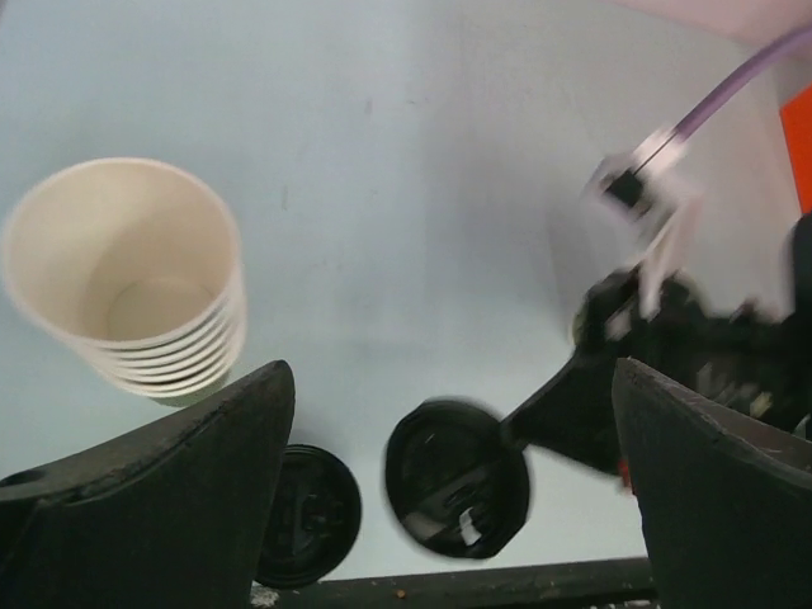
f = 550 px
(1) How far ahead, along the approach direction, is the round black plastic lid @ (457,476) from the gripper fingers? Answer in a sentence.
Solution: The remaining forward travel before the fingers are even with the round black plastic lid @ (457,476) is 4.5 cm.
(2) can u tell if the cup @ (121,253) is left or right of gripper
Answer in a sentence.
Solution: Aligning the TCP with the cup @ (121,253) requires a shift to the left.
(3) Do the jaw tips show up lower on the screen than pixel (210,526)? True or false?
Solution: False.
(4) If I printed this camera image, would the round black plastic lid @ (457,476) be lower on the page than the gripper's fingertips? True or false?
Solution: True.
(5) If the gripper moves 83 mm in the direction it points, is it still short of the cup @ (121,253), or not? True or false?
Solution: true
